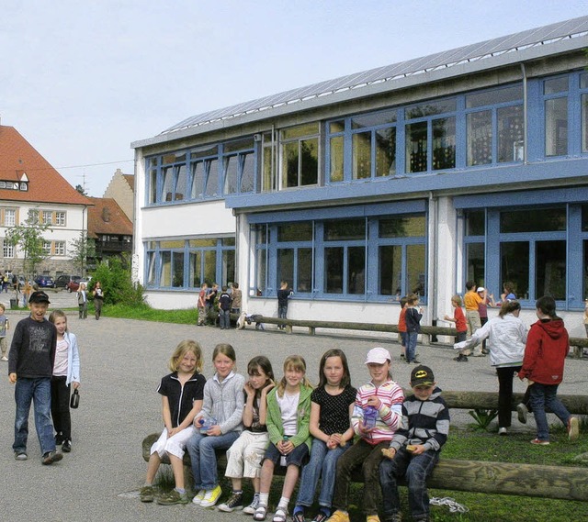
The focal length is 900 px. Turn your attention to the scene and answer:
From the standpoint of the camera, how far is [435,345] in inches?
955

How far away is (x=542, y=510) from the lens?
719cm

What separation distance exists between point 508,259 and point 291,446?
18.0 meters

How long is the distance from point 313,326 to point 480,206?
620cm

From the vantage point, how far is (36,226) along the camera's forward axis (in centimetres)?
7188

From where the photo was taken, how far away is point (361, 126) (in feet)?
95.6

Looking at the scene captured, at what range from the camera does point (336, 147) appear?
30.1m

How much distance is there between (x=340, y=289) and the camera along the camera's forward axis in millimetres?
29188

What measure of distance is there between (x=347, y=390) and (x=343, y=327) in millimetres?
18997

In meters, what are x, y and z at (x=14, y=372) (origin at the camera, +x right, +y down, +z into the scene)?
(-2.83, 1.12, 9.06)

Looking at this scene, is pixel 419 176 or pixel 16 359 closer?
pixel 16 359

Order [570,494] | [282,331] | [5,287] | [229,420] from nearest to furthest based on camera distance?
[570,494], [229,420], [282,331], [5,287]

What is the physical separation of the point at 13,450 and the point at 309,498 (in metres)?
3.95

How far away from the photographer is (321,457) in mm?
7035

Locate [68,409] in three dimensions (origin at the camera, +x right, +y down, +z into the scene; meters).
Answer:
(-2.41, 1.59, 9.58)

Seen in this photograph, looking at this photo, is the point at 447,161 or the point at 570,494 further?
the point at 447,161

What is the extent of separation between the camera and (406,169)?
27.6 m

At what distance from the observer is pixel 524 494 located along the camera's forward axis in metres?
6.30

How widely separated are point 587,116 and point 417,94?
567 cm

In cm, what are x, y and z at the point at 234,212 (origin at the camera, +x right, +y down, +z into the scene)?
(-217, -178, 3278)

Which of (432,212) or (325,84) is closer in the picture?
(432,212)

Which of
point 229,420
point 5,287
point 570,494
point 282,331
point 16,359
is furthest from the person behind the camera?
point 5,287

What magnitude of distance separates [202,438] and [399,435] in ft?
5.69
